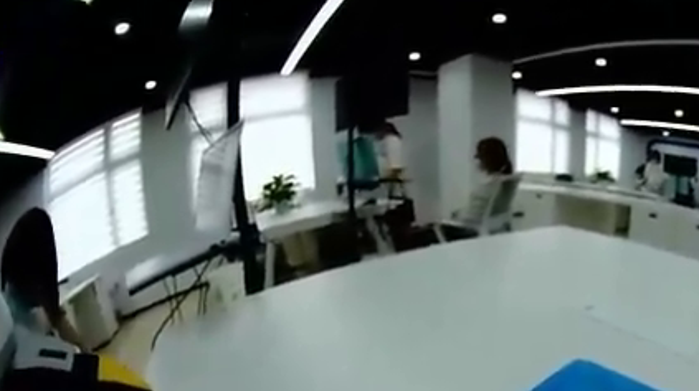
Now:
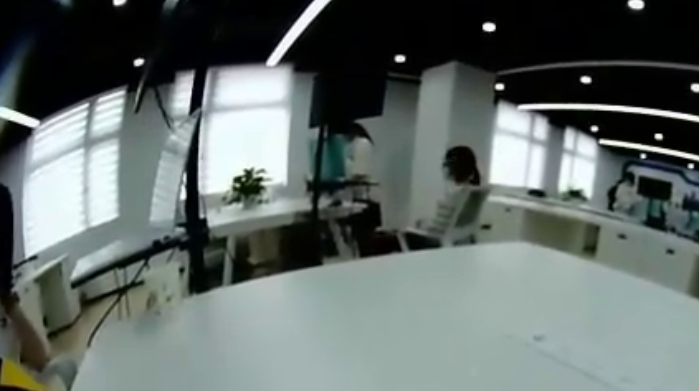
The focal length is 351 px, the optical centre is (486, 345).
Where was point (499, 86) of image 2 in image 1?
[517, 75]
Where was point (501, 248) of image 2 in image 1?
[536, 233]
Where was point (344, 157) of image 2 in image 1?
[376, 156]
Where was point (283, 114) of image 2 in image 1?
[304, 120]
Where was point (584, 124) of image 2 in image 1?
[604, 106]
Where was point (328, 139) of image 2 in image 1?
[357, 140]
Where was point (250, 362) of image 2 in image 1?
[331, 343]
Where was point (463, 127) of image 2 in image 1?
[486, 118]
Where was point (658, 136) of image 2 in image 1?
[678, 112]
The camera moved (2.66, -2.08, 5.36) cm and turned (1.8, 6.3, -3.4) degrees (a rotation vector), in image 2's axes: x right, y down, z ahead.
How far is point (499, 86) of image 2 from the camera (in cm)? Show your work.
Match in image 1: (517, 75)
Lens distortion: too large to triangulate
Depth by eye ≈ 396.9 cm
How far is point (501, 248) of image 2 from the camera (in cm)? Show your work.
Match in image 1: (536, 233)
Lens distortion: small
Without the rotation = (536, 233) rotated by (-1.8, -6.3, 3.4) degrees = (503, 248)
Disparity in x = 503 − 501 = 2 px, too small to triangulate
Depth by eye ≈ 95.3 cm
